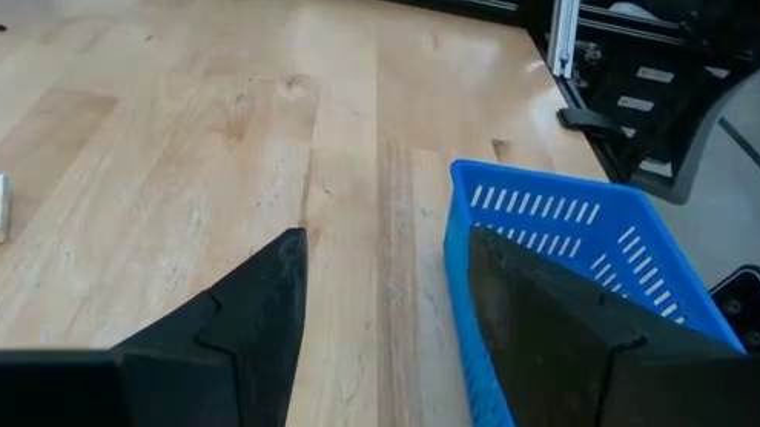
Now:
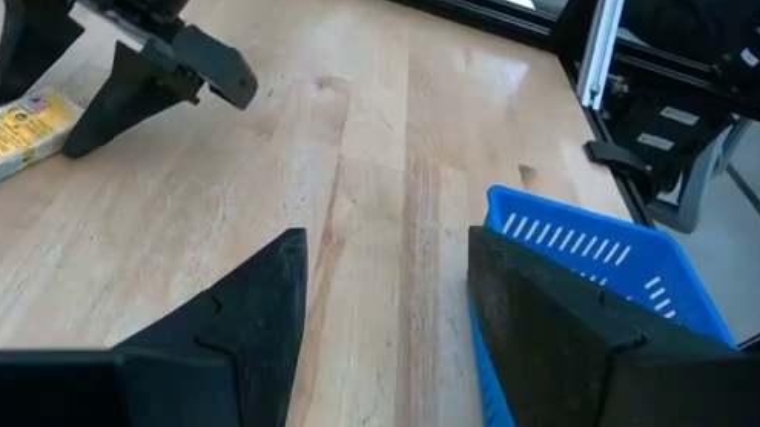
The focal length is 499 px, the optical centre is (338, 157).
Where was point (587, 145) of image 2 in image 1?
[559, 113]
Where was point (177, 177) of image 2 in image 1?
[150, 187]
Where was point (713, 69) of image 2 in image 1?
[681, 26]
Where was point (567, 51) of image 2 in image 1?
[535, 24]
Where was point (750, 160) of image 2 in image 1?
[745, 115]
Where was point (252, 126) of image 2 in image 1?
[223, 131]
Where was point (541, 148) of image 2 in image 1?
[513, 121]
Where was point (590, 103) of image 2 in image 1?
[561, 72]
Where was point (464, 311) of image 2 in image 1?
[443, 285]
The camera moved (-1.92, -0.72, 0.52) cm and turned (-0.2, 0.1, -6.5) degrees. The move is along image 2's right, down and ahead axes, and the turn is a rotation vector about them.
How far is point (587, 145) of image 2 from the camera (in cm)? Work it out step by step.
In image 1: (559, 113)
Lens distortion: small
With the camera's turn undone = (559, 113) rotated by (0.2, -0.1, 6.5) degrees = (562, 137)
Parallax in x = 562 - 587 = -25 px
Pixels from centre = 562 - 338 = 224 px
Depth = (focal length * move right - pixels from centre * move ahead) / parallax = (499 * (-1.92) - 224 * 0.52) / (-25) = (-958.08 - 116.48) / (-25) = -1074.56 / (-25) = 43.0 cm
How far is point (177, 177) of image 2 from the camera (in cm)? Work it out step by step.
In image 1: (150, 187)
Lens distortion: small
With the camera's turn undone = (150, 187) rotated by (0.2, -0.1, 6.5) degrees = (147, 164)
Parallax in x = 147 - 177 = -30 px
Pixels from centre = 147 - 338 = -191 px
Depth = (focal length * move right - pixels from centre * move ahead) / parallax = (499 * (-1.92) - (-191) * 0.52) / (-30) = (-958.08 - (-99.32)) / (-30) = -858.76 / (-30) = 28.6 cm
